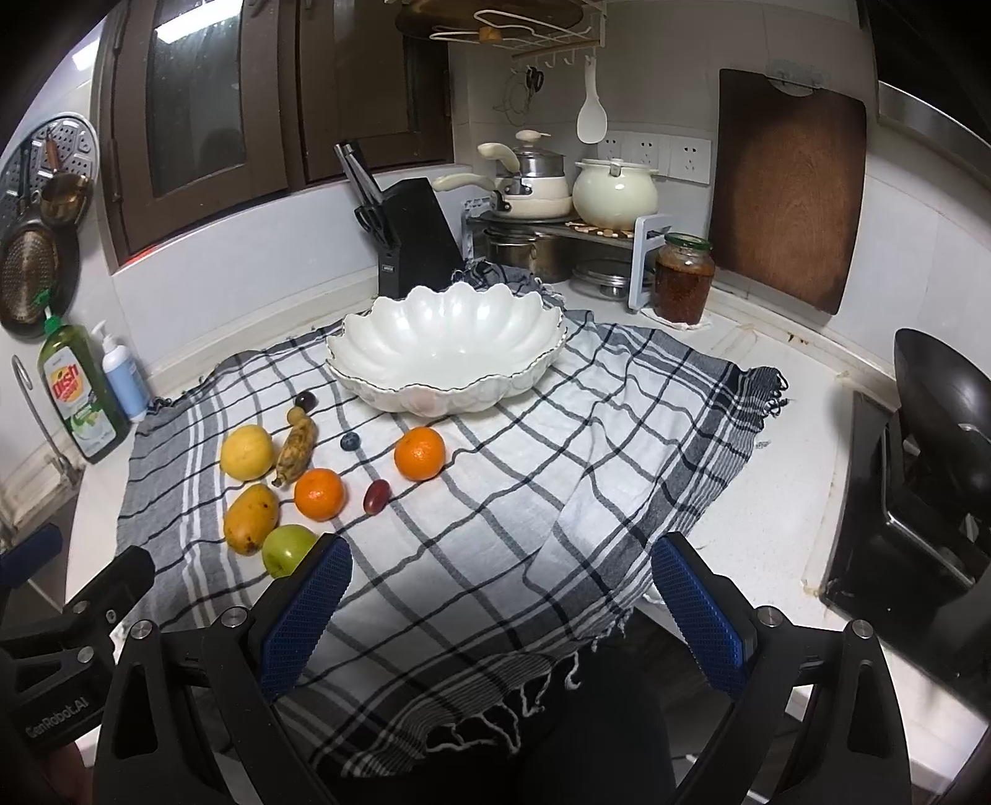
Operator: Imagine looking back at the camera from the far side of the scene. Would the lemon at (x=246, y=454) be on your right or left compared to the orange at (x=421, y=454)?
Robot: right
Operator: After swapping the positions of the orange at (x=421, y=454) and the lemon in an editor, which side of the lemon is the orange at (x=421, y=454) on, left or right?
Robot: left
